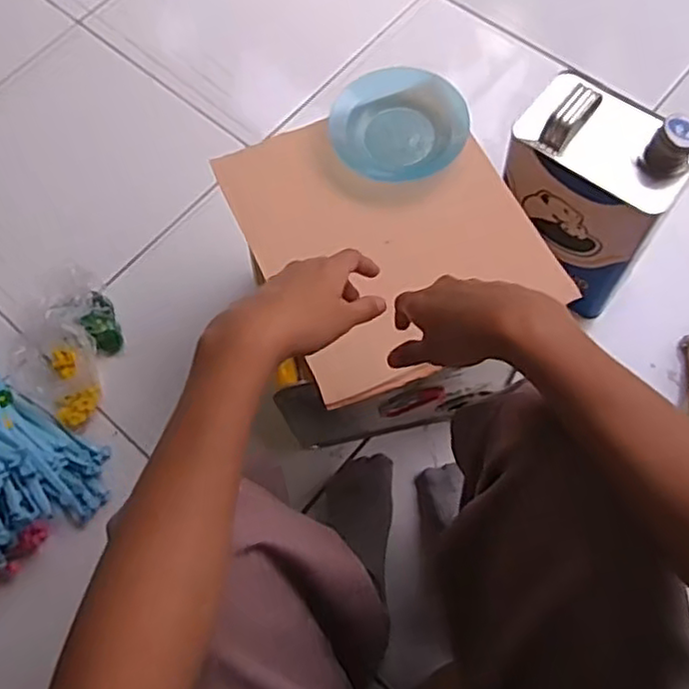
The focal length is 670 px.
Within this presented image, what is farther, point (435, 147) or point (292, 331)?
point (435, 147)

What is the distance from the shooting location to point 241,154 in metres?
0.636

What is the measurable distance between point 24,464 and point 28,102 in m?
0.589

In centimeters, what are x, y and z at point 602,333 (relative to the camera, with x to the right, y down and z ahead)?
(42.8, -1.9, 110.7)

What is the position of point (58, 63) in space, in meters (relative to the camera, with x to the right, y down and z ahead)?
(-0.435, -0.428, 1.025)

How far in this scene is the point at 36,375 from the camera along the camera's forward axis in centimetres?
79.8

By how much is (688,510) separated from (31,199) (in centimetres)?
92.0

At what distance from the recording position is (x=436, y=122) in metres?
0.629

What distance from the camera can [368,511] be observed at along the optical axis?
719 millimetres

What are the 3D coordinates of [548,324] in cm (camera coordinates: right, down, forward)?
(10.8, -1.1, 35.5)

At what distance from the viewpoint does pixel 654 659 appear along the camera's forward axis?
0.379m

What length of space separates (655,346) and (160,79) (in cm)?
87.3

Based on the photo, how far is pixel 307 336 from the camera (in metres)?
0.376

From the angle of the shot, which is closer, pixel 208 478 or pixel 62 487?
pixel 208 478

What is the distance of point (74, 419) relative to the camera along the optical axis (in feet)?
2.609

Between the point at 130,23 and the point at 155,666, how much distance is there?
1017 mm

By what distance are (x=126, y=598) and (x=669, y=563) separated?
266 mm

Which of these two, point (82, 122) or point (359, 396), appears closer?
point (359, 396)

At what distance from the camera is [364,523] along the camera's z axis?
717 millimetres

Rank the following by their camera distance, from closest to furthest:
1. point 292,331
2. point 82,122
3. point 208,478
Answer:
1. point 208,478
2. point 292,331
3. point 82,122

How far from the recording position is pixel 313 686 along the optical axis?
41.4 cm

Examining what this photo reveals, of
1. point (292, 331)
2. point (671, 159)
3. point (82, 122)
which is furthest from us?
point (82, 122)

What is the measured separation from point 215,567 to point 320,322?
0.141 m
